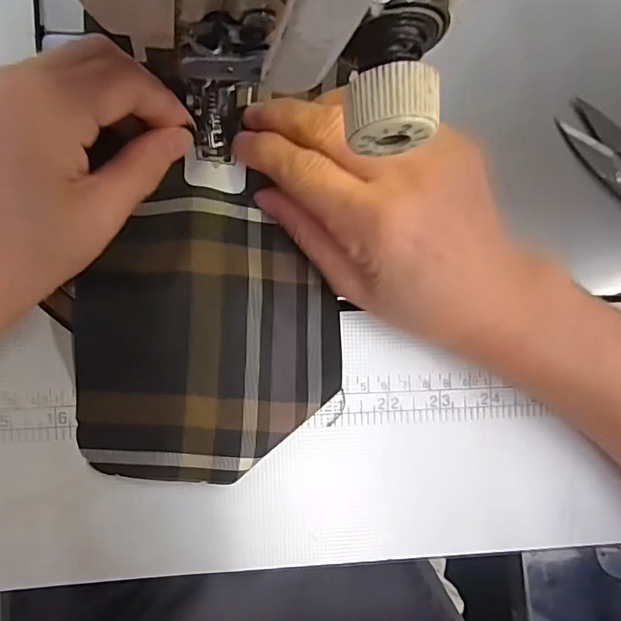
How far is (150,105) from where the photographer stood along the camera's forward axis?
0.630ft

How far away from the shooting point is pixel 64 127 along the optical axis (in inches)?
6.46

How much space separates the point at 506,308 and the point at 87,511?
0.194 m

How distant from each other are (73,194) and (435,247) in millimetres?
130

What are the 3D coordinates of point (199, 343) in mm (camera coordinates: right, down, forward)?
(-51, 15, 222)

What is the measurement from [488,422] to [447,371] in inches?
1.34

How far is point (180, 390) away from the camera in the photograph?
0.219 metres

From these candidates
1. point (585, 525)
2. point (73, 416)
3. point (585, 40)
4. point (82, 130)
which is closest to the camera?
point (82, 130)

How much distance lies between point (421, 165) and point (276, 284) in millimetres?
75

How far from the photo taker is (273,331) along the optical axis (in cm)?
23.0

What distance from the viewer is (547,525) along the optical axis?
10.35 inches

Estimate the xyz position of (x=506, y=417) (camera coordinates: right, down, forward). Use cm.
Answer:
(9.2, 5.4, 26.3)

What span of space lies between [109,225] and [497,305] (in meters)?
0.153

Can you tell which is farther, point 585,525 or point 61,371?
point 585,525

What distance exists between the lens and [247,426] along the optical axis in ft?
0.714

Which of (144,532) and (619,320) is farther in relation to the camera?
(619,320)

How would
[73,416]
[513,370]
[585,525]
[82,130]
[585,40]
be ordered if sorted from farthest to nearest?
[585,40]
[585,525]
[513,370]
[73,416]
[82,130]

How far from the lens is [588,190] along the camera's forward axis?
28.4 centimetres

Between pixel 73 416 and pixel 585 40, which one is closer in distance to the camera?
pixel 73 416

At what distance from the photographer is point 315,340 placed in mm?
237

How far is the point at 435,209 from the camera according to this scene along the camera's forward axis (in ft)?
0.661

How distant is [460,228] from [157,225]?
0.397ft

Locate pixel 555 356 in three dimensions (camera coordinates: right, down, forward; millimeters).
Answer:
(96, 21, 228)
